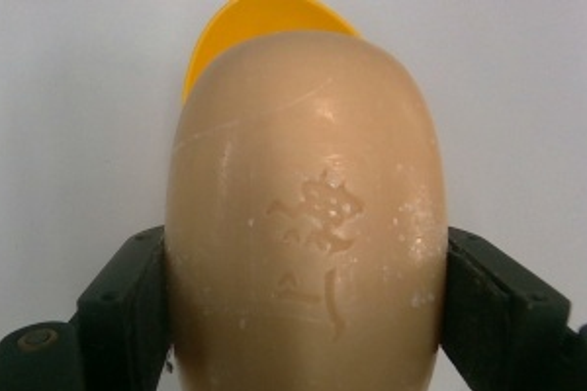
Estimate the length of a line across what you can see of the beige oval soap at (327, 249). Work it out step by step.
True span ≈ 5.5 cm
Edge pixels: (167, 249), (445, 249)
Apparent span = 445 − 167 = 278 px
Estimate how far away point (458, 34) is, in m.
0.200
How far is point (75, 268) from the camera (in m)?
0.183
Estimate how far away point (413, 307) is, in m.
0.081
